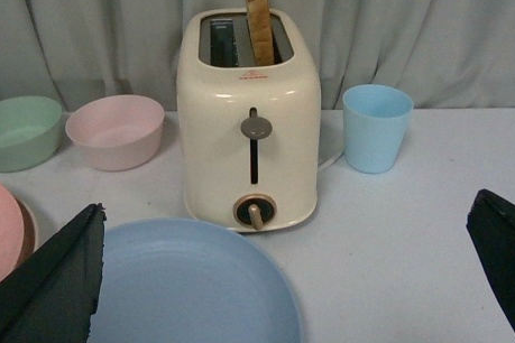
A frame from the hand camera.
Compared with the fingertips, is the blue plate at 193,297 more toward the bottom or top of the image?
The blue plate at 193,297 is closer to the bottom edge than the fingertips.
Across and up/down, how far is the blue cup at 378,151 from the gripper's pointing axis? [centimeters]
It's 15.0cm right and 21.8cm down.
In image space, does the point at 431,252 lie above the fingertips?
Nope.
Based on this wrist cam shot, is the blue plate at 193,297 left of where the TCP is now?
Yep.
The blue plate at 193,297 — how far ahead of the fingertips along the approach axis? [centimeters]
The blue plate at 193,297: 16.5cm.
